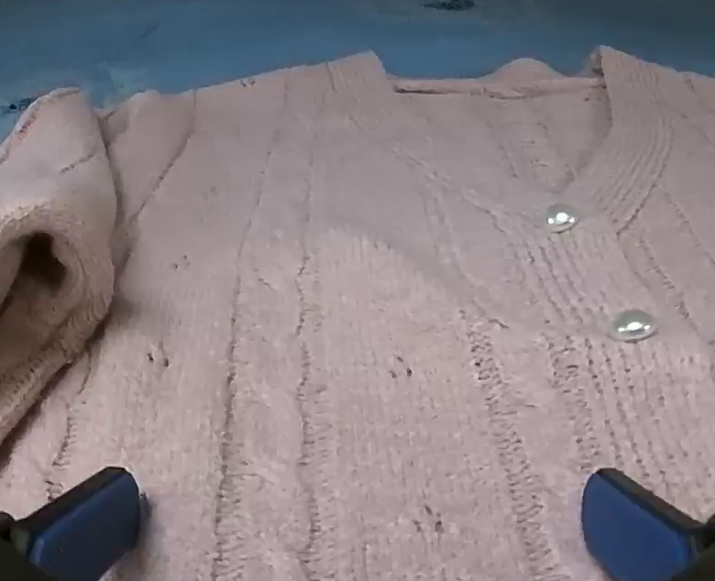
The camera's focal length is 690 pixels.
(1) Find the distance between point (700, 328) and point (514, 393). Use mm. Reply in plain English.
Solution: 62 millimeters
(2) From the camera, how far is point (109, 380)? Use mm. Reply in plain English.
Solution: Roughly 186 millimeters.
(3) depth from camera for point (320, 40)
Use mm. Reply in plain English.
Solution: 477 millimeters.
(4) is point (700, 328) more distant from the lens than point (44, 536)
Reply YES or NO.
Solution: YES.
